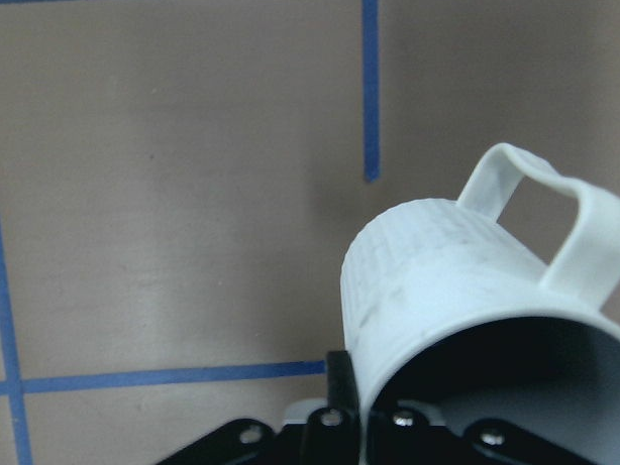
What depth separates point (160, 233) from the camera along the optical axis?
0.304 metres

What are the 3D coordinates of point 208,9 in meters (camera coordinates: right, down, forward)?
(-0.061, -0.135, 0.284)

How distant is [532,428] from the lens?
0.565 feet

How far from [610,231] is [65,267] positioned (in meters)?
0.298

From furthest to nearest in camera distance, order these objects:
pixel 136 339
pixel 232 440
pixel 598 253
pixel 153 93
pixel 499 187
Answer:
pixel 136 339
pixel 153 93
pixel 499 187
pixel 598 253
pixel 232 440

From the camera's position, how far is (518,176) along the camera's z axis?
211 mm

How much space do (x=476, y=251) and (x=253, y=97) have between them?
0.188 meters

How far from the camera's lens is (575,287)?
14.5 centimetres

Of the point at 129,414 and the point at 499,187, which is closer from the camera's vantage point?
the point at 499,187

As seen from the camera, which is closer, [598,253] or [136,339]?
[598,253]

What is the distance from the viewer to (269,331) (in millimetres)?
316

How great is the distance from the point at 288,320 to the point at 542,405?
0.571ft

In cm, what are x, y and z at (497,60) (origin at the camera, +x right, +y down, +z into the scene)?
(11.8, -10.9, 29.5)

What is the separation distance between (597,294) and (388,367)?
0.241 feet

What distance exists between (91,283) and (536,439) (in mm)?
281

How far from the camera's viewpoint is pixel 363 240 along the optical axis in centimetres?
19.3

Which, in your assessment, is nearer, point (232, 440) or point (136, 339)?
point (232, 440)

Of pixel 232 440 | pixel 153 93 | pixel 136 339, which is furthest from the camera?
pixel 136 339

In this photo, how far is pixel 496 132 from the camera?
0.992 ft

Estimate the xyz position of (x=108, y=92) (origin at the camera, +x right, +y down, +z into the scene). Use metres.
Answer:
(-0.123, -0.086, 0.290)

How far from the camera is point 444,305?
0.132 m

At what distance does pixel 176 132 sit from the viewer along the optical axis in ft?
0.967

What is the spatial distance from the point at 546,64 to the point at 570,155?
0.061m
